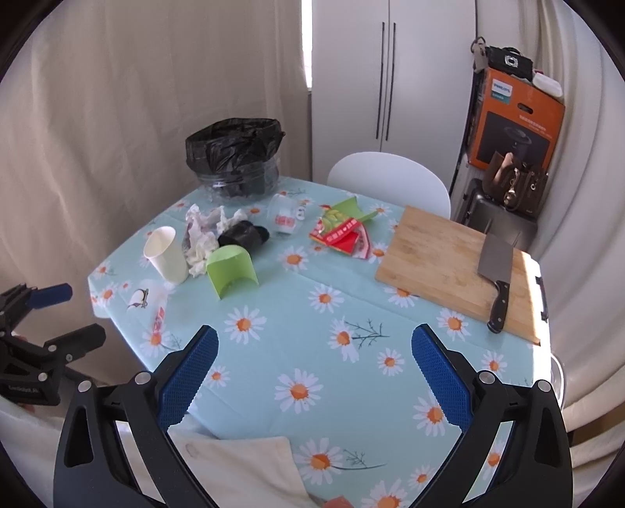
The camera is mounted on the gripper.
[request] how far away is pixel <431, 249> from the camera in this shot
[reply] 430 millimetres.
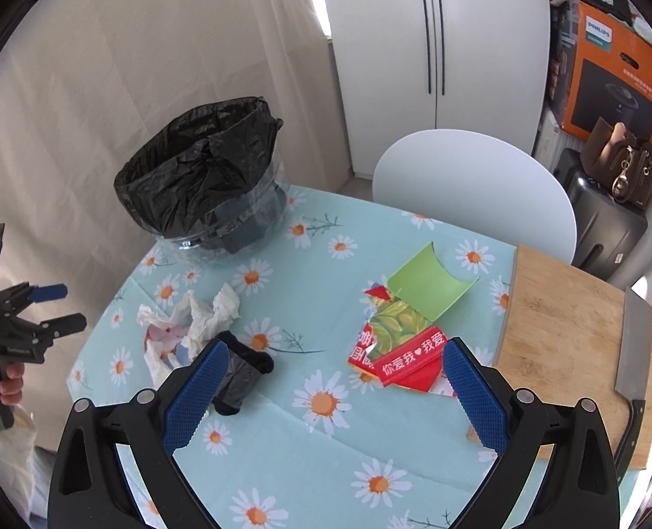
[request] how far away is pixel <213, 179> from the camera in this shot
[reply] 242 millimetres.
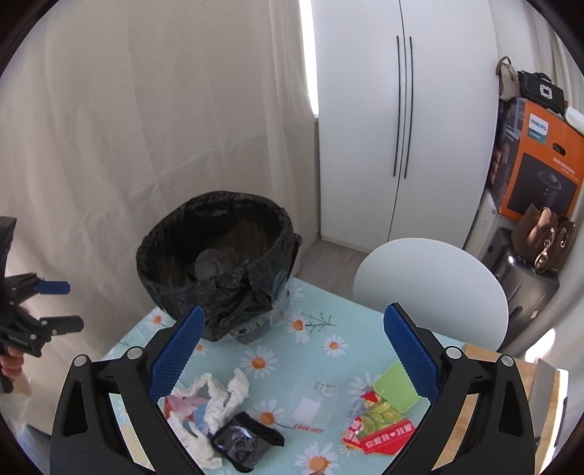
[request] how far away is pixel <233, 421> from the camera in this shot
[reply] 219 millimetres.
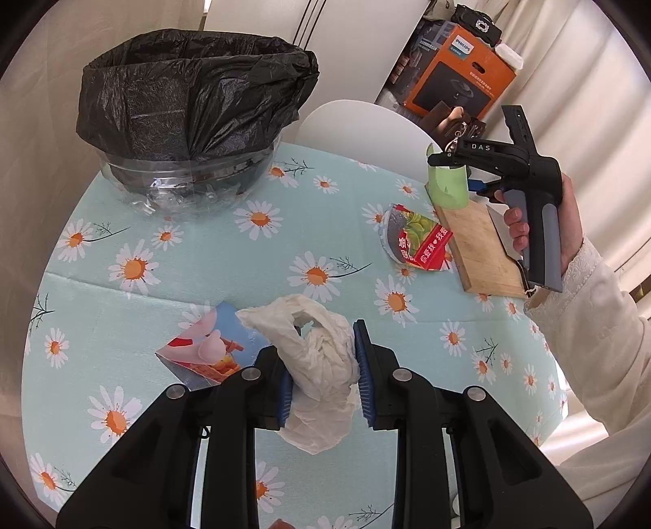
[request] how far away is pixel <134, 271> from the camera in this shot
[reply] 203 millimetres.
